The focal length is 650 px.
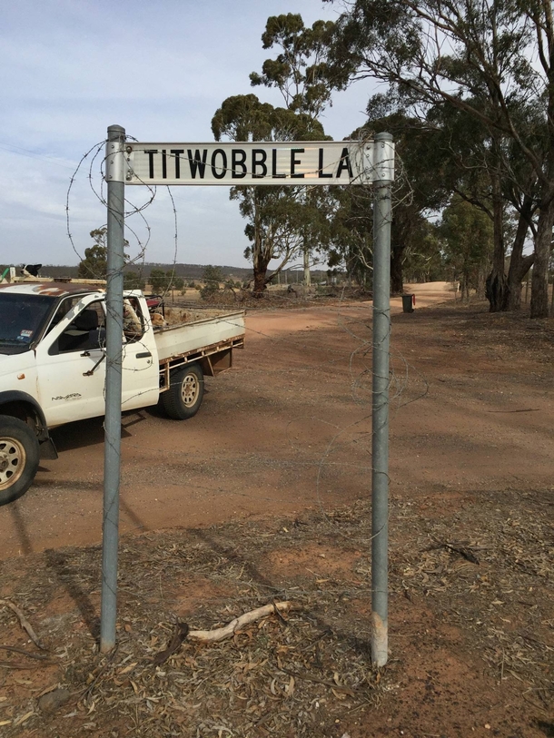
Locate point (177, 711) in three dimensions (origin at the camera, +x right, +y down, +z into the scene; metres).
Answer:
(-0.45, 1.54, 2.91)

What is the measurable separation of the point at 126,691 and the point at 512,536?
9.81 feet

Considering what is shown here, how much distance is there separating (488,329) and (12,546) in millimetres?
18628

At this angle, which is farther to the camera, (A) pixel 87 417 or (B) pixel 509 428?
(B) pixel 509 428

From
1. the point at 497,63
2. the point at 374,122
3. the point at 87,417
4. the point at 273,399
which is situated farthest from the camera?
the point at 374,122

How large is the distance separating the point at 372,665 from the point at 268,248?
35184 millimetres

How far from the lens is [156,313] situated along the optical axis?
9.37 metres

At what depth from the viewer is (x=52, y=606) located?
3.76 metres

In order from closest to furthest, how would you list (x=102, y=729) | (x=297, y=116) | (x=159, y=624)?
(x=102, y=729)
(x=159, y=624)
(x=297, y=116)

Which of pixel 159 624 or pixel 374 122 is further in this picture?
pixel 374 122

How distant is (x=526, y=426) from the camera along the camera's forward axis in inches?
340

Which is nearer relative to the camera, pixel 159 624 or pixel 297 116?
pixel 159 624

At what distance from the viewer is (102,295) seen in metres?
7.07

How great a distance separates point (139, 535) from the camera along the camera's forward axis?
5.00 meters

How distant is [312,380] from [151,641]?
29.1ft

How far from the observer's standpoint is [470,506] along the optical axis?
550 cm

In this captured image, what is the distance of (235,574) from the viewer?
4.16m

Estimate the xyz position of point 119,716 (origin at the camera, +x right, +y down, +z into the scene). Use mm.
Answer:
(-704, 1553, 2889)

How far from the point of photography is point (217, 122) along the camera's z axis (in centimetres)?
3906

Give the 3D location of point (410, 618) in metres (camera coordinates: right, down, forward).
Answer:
(0.75, 1.40, 3.62)

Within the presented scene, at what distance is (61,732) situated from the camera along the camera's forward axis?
2797 millimetres

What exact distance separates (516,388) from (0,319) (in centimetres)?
859

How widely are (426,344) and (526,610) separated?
15.4 m
